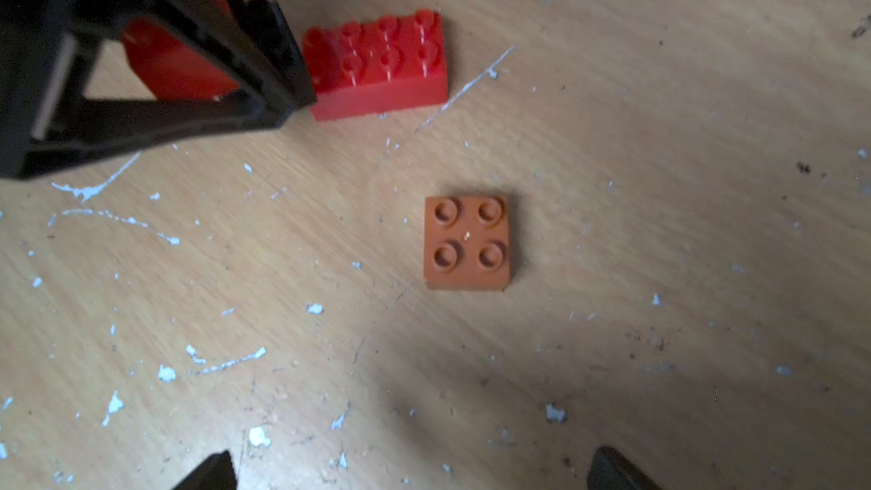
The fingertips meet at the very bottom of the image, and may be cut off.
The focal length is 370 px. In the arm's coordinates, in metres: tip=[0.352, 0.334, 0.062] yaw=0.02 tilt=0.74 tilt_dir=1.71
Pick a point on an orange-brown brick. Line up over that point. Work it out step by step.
Orange-brown brick: pixel (467, 223)
Where the gripper would land: (417, 436)
Gap right in the picture: about 0.020 m
Gap up in the picture: about 0.074 m
Picture right, in the arm's axes = (cos(yaw), sin(yaw)) = (cos(0.02), sin(0.02)) = (1.000, 0.020)
Picture up, in the arm's axes = (-sin(yaw), cos(yaw)) = (-0.020, 1.000)
Move = gap right * picture right + gap up * picture up = 0.020 * (1.000, 0.020) + 0.074 * (-0.020, 1.000) = (0.019, 0.074) m
Target = tip + move = (0.352, 0.334) + (0.019, 0.074) = (0.371, 0.408) m
Distance to move = sqrt(0.019^2 + 0.074^2) = 0.076 m
Lined up before moving (within 0.02 m)? 0.076 >= 0.02, so no
